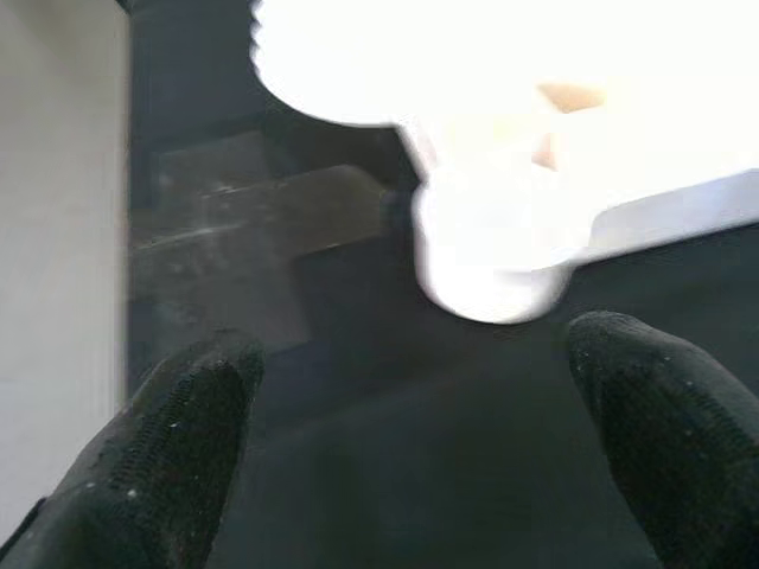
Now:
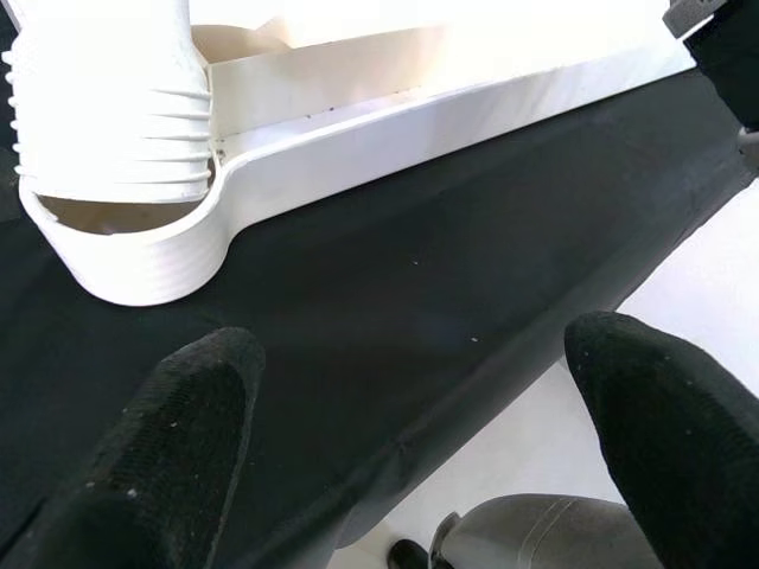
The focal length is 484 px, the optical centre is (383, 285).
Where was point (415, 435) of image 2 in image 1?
hidden
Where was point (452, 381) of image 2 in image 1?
hidden
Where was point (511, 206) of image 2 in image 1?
out of view
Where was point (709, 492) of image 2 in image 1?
on the gripper
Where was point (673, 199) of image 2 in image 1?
out of view
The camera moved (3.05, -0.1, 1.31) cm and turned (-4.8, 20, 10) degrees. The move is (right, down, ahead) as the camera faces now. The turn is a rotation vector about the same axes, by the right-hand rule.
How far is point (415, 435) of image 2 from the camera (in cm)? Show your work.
Same point in image 1: hidden, so can't triangulate
Estimated depth ≈ 17.6 cm
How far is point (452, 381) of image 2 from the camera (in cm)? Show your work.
Same point in image 1: hidden, so can't triangulate
Estimated depth ≈ 18.6 cm
